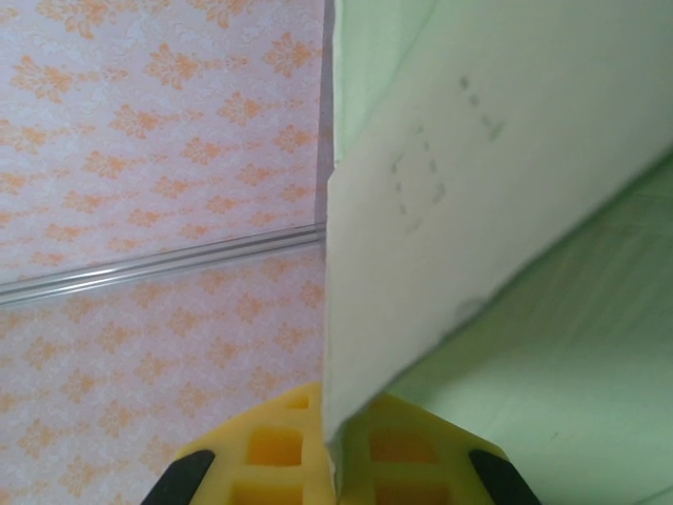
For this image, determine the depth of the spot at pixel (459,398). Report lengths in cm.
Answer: About 16.0cm from the camera.
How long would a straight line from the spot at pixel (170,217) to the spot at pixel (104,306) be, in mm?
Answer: They're about 234mm apart.
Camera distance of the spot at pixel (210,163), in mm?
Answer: I'd estimate 586mm.
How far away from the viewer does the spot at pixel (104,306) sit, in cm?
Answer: Maybe 75.6cm.
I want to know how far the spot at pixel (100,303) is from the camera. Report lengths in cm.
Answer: 75.8cm from the camera.
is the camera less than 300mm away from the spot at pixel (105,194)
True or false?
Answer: false
